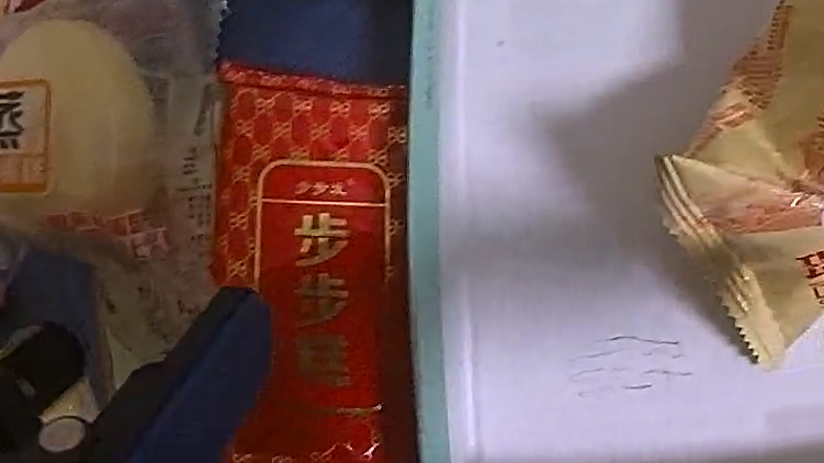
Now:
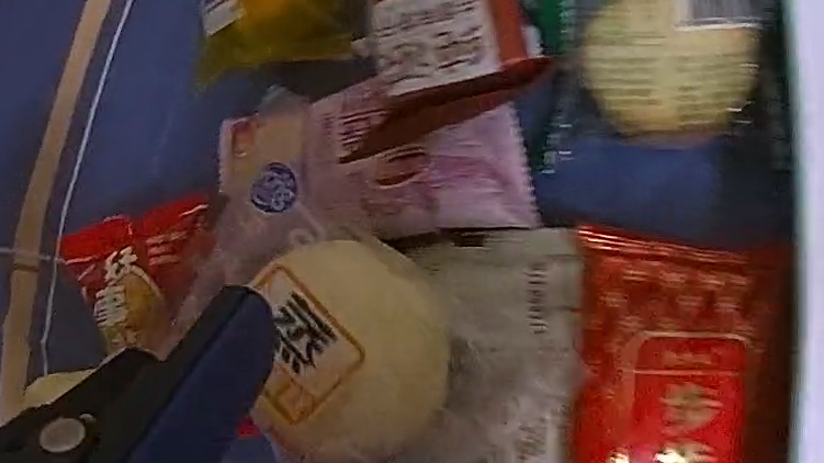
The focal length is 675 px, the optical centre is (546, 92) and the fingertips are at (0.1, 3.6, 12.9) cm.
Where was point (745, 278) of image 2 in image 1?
[381, 108]
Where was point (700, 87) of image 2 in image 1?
out of view
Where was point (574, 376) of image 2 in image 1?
[215, 211]
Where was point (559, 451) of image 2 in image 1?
[208, 291]
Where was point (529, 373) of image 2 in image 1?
[183, 215]
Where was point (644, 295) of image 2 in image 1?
[274, 124]
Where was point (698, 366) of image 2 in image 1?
[329, 196]
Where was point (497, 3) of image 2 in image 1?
out of view
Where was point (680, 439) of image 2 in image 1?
[313, 272]
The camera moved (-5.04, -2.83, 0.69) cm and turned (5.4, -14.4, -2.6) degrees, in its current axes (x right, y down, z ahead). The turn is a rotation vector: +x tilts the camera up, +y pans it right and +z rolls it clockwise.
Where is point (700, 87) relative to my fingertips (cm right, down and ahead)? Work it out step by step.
Same point in image 1: out of view, so can't triangulate
Depth by eye: about 18.1 cm
Right of the camera = (x - centre x) * depth / focal length = (700 - 546) * 18.1 / 675 = 4.1 cm
Down from the camera = (y - centre y) * depth / focal length = (87 - 92) * 18.1 / 675 = -0.1 cm
From the fingertips = (right, down, depth) - fingertips = (4.1, -0.1, 18.1) - (0.1, 3.6, 12.9) = (4.0, -3.7, 5.2) cm
Would the fingertips close on that exact spot? no
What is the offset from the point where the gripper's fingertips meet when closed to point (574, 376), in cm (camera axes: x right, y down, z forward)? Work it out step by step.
Same point in image 1: (215, 211)
Lens distortion: too large to triangulate
Depth by eye: about 15.7 cm
Right of the camera: about 0.7 cm
Down from the camera: about 7.0 cm
From the fingertips = (right, down, depth) - fingertips = (0.7, 7.0, 15.7) - (0.1, 3.6, 12.9) = (0.6, 3.4, 2.8) cm
Would the fingertips close on that exact spot? no
